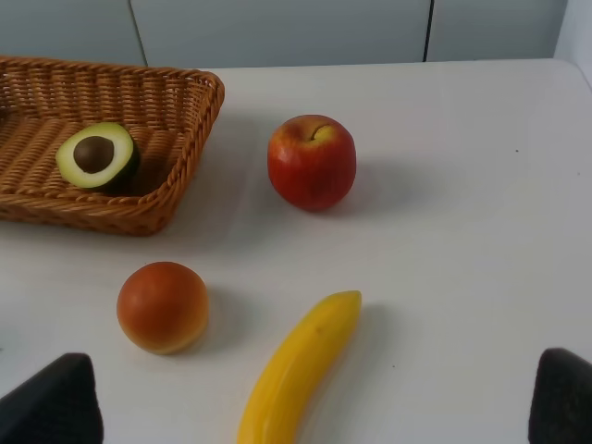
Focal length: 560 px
Looking down the gripper's axis, the fingertips are behind the avocado by 39 centimeters.
The avocado lies to the gripper's left.
